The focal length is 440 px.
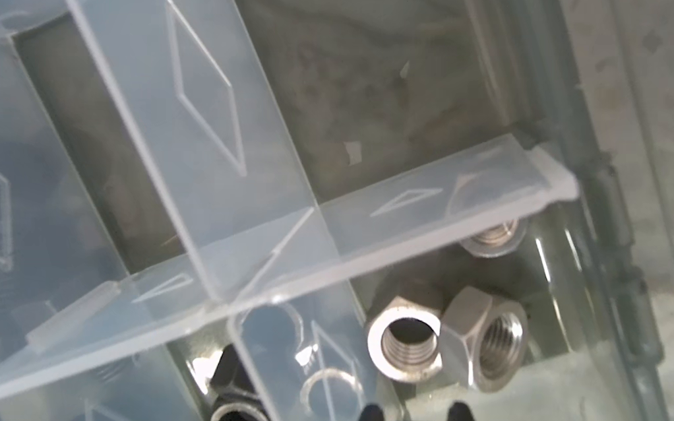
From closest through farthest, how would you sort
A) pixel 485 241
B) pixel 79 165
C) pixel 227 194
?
pixel 227 194 → pixel 485 241 → pixel 79 165

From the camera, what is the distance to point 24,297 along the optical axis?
123 mm

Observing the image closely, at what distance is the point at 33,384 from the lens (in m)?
0.100

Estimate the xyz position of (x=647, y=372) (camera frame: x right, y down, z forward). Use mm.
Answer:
(63, 31, 83)

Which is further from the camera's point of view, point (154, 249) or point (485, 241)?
point (154, 249)

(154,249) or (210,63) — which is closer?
(210,63)

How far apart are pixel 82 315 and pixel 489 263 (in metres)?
0.109

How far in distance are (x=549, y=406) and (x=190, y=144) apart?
5.10 inches

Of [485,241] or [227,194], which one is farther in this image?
[485,241]

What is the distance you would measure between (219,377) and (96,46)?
0.326ft

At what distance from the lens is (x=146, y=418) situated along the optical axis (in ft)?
0.473

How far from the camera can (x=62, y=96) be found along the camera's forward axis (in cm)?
14.2

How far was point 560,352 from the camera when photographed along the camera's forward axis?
0.132m

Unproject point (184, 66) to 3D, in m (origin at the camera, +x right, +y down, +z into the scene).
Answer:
(-0.029, -0.027, 0.094)

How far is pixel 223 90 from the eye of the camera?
0.343ft

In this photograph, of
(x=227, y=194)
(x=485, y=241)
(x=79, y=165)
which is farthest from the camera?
(x=79, y=165)

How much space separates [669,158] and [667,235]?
21 millimetres

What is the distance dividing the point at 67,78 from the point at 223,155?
0.072m

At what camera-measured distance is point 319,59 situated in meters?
0.123

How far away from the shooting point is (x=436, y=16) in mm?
112

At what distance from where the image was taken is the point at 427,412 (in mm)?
148

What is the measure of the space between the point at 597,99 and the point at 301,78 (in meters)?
0.082

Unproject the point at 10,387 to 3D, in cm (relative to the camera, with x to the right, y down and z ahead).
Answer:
(-6.1, 3.1, 10.2)
